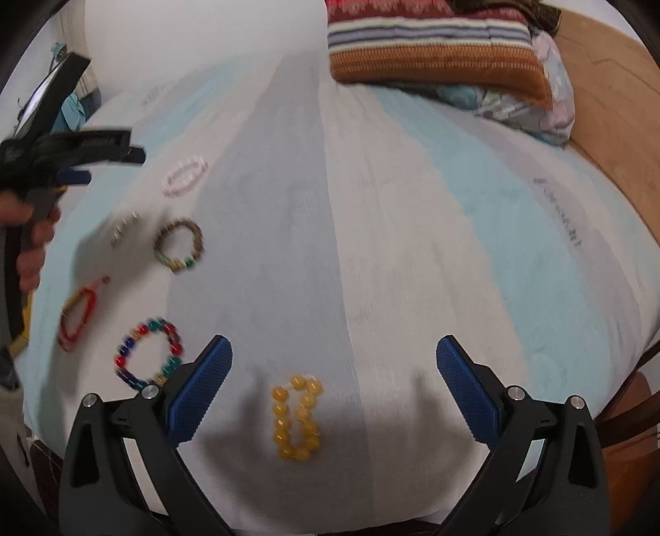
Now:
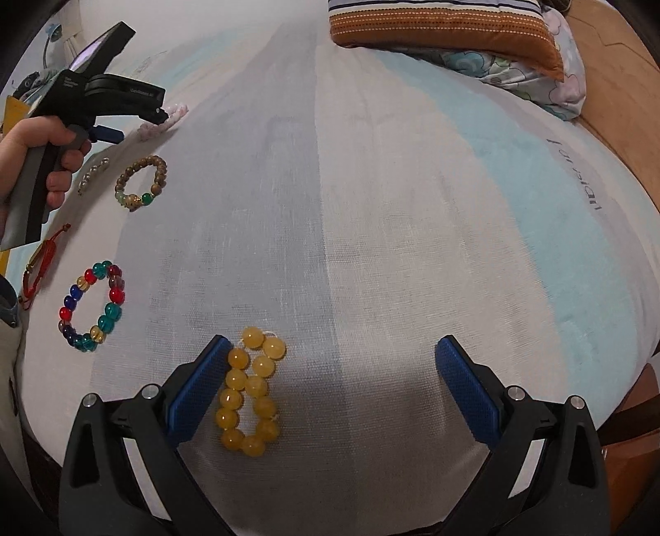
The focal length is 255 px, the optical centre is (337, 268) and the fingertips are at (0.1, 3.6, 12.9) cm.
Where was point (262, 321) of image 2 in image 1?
[303, 368]
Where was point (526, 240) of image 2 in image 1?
[504, 291]
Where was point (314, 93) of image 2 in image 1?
[323, 152]
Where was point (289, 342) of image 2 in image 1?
[324, 382]
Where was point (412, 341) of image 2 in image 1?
[413, 380]
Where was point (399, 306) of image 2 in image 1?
[402, 355]
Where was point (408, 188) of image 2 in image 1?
[407, 257]
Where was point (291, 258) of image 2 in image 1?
[320, 320]
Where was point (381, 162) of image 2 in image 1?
[385, 231]
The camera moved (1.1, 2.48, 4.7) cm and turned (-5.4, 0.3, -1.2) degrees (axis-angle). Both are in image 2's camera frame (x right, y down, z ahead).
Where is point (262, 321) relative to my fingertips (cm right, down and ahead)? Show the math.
Match in image 1: (303, 368)
Lens distortion: small
Corrected for the turn = (303, 368) rotated by (5.4, -0.3, 1.2) degrees = (301, 341)
Parallax in x = 301 − 262 = 39 px
Pixels from centre = 301 − 337 = -36 px
Depth = (focal length × move right − pixels from centre × move ahead) ÷ parallax = (255 × 1.1 − (-36) × 4.7) ÷ 39 = (280.5 − (-169.2)) ÷ 39 = 449.7 ÷ 39 = 11.5 cm
Right of the camera ≈ -3.5 cm
Down from the camera ≈ 2.5 cm
Offset = (right, down, depth) − fingertips = (-3.5, 2.5, 11.5) − (0.1, 3.6, 12.9) = (-3.6, -1.1, -1.4) cm
Would closing now pinch that exact spot? maybe
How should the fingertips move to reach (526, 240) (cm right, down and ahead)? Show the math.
Match in image 1: (504, 291)
Lens distortion: too large to triangulate
Depth ≈ 14.7 cm
Right of the camera ≈ 13.7 cm
Down from the camera ≈ -2.1 cm
Offset = (right, down, depth) − fingertips = (13.7, -2.1, 14.7) − (0.1, 3.6, 12.9) = (13.6, -5.7, 1.8) cm
Would closing now pinch that exact spot? no
